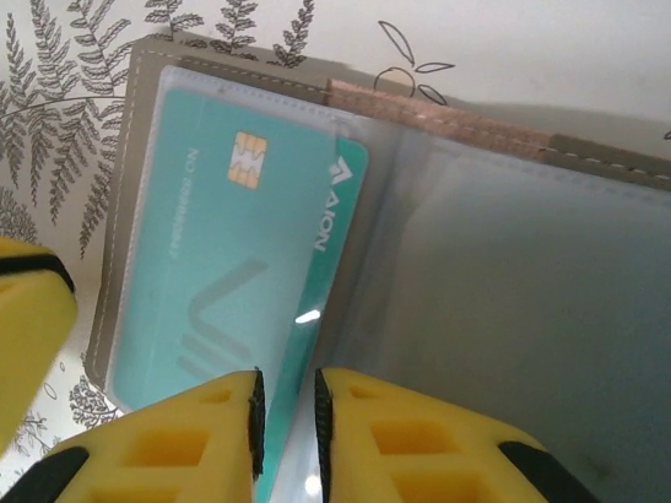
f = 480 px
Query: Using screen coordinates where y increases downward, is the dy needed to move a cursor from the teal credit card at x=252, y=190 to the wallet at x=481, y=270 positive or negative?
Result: Positive
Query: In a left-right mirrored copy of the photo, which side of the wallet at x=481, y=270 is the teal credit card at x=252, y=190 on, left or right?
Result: Right
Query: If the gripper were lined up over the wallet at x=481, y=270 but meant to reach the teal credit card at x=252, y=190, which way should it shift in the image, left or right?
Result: Left
